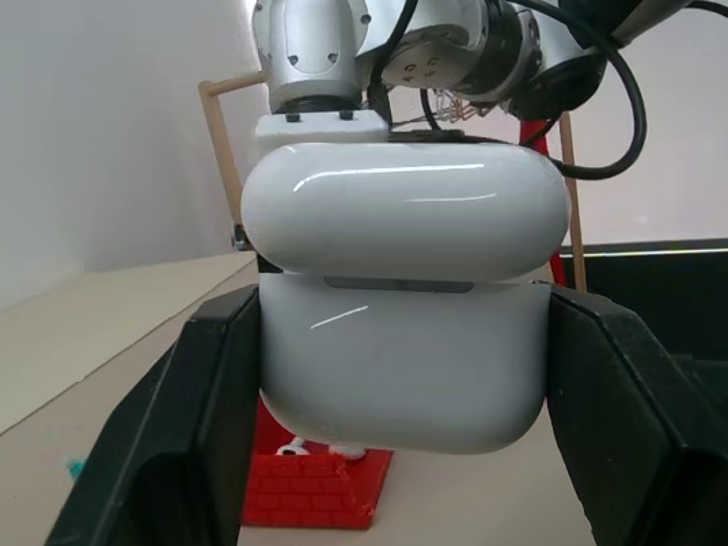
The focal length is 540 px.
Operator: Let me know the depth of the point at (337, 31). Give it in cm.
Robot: 25
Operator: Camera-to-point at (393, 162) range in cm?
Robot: 8
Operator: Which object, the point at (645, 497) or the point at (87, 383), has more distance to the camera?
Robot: point at (87, 383)
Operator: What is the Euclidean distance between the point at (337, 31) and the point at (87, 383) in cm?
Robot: 41
